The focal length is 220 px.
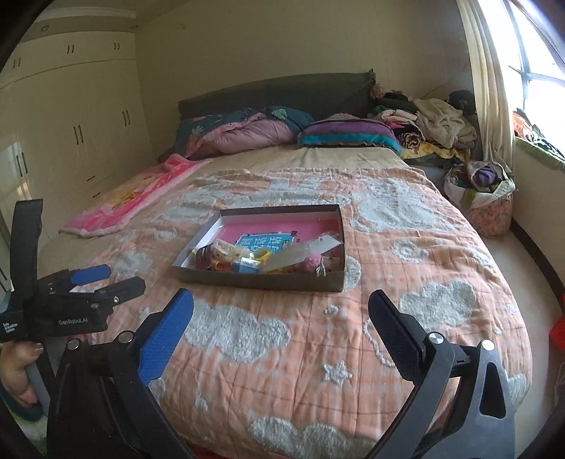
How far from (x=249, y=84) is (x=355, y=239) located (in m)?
2.249

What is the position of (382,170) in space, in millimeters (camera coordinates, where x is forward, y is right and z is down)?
(727, 379, -229)

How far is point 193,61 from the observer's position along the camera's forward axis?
6.142ft

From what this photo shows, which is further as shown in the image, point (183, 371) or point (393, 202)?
point (393, 202)

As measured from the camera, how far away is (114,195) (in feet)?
3.540

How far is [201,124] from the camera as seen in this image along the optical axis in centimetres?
136.4

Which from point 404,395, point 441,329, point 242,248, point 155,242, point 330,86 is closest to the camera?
point 404,395

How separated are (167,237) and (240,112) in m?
1.279

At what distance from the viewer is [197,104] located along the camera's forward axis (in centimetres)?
205.9

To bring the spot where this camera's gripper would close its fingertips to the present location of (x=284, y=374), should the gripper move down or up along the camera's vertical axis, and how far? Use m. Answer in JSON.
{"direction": "down", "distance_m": 0.137}

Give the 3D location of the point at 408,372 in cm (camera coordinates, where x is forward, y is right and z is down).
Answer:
(6.1, 5.1, 5.6)

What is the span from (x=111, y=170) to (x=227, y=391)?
2792mm

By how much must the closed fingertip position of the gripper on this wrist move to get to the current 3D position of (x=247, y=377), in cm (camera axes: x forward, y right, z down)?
(9.1, -4.2, 14.3)

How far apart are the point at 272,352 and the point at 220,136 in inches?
56.05

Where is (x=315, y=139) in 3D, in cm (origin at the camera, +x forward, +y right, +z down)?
(121.8, 20.8, -55.3)

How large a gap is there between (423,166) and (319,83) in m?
1.259

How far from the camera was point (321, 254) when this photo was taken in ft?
1.120

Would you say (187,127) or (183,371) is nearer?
(183,371)

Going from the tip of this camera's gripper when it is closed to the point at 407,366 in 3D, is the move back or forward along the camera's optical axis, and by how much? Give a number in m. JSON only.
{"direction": "back", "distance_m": 0.066}

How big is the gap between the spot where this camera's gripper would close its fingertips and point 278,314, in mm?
191

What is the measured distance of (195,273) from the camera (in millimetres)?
349

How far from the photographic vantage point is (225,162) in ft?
4.077

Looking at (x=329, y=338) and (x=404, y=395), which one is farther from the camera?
(x=329, y=338)

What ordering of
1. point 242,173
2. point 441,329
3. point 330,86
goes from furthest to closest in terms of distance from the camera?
point 330,86 → point 242,173 → point 441,329

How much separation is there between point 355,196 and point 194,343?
0.544 metres

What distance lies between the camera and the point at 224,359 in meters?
0.244

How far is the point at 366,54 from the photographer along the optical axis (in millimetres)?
1540
